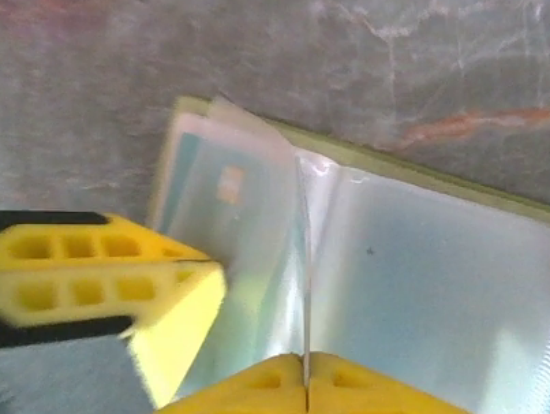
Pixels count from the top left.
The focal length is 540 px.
| the surface at 253,272 compared to the surface at 108,144, nearer | surface at 253,272 |
| the surface at 356,40 compared to the surface at 528,202, nearer | surface at 528,202 |
| range the surface at 108,144 to the surface at 356,40 (cm) | 11.5 |
| depth of the surface at 396,264 (cm) | 13.7 |
| the surface at 33,299 camera distance (cm) | 13.8 |
| the surface at 107,410 depth (from camera) (cm) | 14.1 |
| the surface at 33,299–the surface at 107,410 distance (cm) | 3.4 |
